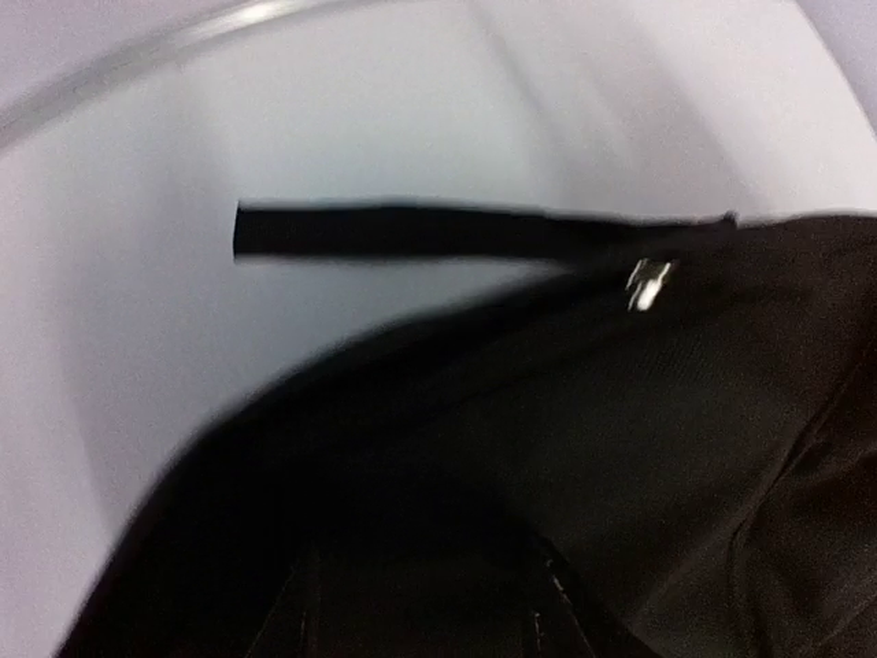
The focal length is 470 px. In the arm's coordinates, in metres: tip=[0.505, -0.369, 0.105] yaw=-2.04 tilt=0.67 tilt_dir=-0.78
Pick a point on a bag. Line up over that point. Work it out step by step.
Bag: at (610, 459)
Going straight down, the gripper lands at: (393, 512)
Offset right in the picture ≈ 0.076 m
Offset up in the picture ≈ 0.013 m
Picture right, in the arm's axes = (cos(yaw), sin(yaw)) = (cos(-2.04), sin(-2.04)) = (-0.452, -0.892)
Picture up, in the arm's axes = (-sin(yaw), cos(yaw)) = (0.892, -0.452)
Move = offset right × picture right + offset up × picture up = 0.076 × (-0.452, -0.892) + 0.013 × (0.892, -0.452) = (-0.023, -0.074) m
Goal = tip + move = (0.505, -0.369) + (-0.023, -0.074) = (0.482, -0.443) m
Length of the move = √((-0.023)² + (-0.074)²) = 0.077 m
Lined up already (within 0.02 m)? 0.077 ≥ 0.02, so no
